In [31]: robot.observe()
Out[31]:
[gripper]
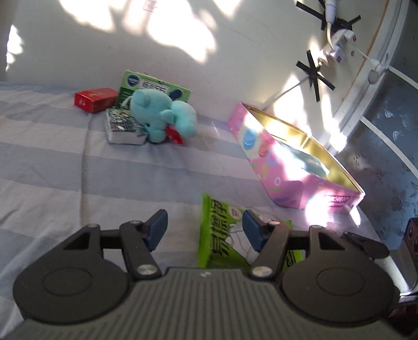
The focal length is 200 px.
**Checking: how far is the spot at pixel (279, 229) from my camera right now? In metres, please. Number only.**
0.091

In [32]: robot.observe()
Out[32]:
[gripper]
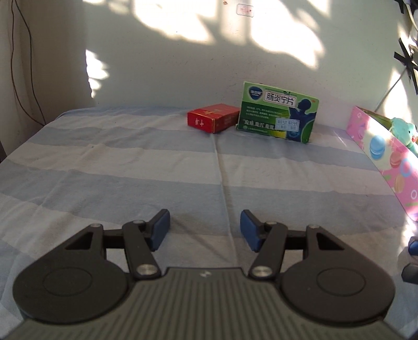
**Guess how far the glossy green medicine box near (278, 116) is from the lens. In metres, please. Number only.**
0.284

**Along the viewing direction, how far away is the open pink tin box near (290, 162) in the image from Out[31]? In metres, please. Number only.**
0.278

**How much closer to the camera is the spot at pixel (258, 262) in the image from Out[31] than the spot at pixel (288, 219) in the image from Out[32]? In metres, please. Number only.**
0.104

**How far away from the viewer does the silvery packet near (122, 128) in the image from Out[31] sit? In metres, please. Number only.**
0.246

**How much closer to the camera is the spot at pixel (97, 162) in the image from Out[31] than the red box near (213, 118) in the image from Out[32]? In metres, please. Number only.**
0.078

